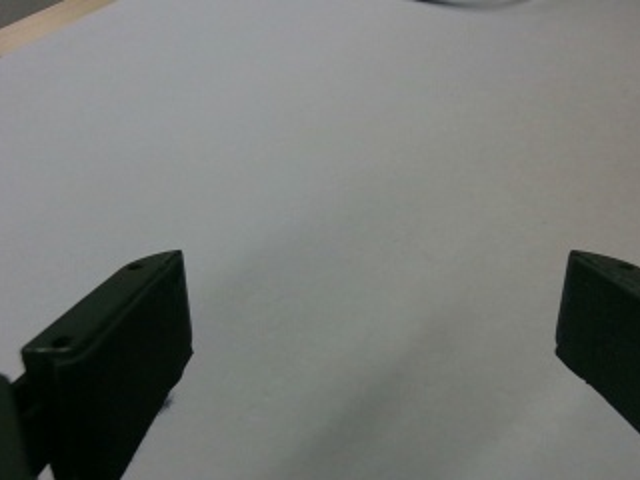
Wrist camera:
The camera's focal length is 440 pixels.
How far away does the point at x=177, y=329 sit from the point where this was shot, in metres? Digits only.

0.091

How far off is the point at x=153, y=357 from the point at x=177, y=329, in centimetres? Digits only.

1.0

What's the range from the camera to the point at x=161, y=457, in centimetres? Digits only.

15.5

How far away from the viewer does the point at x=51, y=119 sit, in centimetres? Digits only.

27.8

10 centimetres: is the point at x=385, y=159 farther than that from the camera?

Yes

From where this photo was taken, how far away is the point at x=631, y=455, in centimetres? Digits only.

13.1

